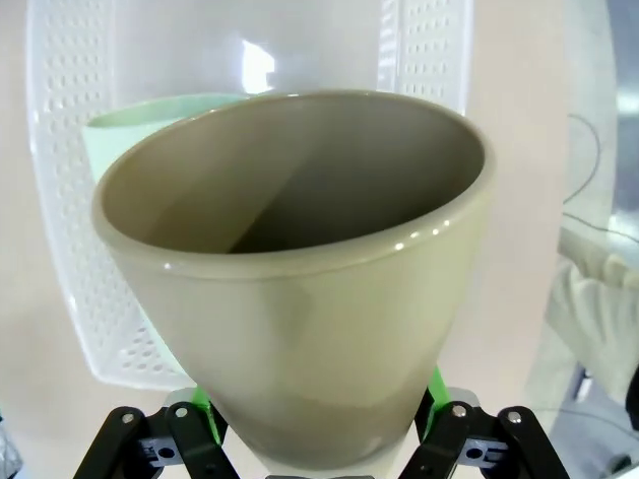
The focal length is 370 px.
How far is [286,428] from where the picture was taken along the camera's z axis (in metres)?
0.080

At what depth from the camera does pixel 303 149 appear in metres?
0.121

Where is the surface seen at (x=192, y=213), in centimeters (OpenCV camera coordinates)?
(-4.0, -0.8, 11.0)

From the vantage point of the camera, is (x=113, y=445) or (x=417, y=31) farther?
(x=417, y=31)

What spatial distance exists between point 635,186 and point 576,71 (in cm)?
57.7

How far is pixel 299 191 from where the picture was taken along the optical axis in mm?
127

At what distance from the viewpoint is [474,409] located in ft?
0.309

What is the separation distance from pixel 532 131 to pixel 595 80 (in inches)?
52.08

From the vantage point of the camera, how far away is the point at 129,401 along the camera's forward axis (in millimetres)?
290

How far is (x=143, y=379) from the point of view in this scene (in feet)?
0.702

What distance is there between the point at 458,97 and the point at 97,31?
0.212m

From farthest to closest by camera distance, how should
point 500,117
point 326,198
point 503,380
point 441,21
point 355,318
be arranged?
1. point 503,380
2. point 500,117
3. point 441,21
4. point 326,198
5. point 355,318

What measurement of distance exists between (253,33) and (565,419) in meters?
1.848

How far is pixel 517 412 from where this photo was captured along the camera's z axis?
8.8 centimetres

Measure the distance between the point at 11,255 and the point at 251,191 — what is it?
29.6cm

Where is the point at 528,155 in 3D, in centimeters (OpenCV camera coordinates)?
(16.9, -6.9, 26.0)

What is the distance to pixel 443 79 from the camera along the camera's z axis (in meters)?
0.160

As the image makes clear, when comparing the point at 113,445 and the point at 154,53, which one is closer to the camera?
the point at 113,445

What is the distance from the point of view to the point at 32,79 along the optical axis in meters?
0.129

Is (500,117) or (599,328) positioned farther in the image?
(599,328)

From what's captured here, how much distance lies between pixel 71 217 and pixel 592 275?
38.32 inches

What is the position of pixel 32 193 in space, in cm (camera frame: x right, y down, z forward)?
(-24.7, -4.2, 24.7)

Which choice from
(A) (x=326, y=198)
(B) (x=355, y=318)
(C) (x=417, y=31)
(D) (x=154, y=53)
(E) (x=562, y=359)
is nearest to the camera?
(B) (x=355, y=318)
